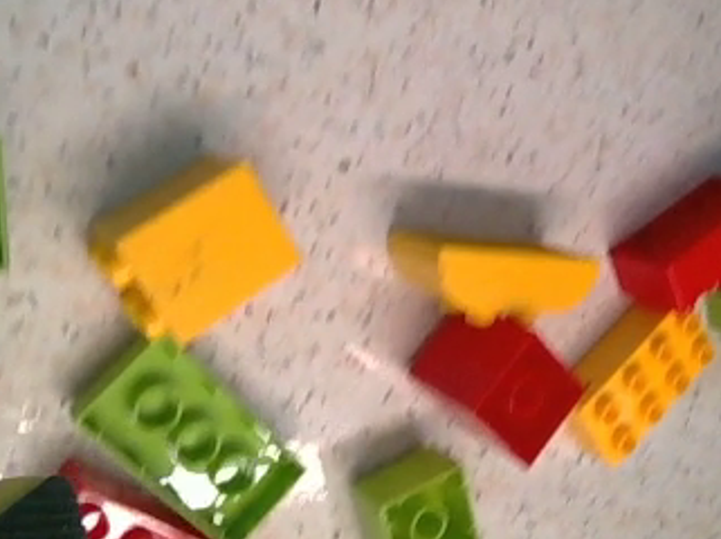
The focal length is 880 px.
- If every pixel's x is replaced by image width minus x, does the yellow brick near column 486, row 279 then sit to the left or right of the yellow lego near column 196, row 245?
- left
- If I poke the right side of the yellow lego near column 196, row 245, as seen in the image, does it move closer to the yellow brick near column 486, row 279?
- no
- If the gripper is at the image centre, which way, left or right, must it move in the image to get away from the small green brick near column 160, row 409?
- right
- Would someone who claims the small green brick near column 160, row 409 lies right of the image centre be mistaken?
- yes
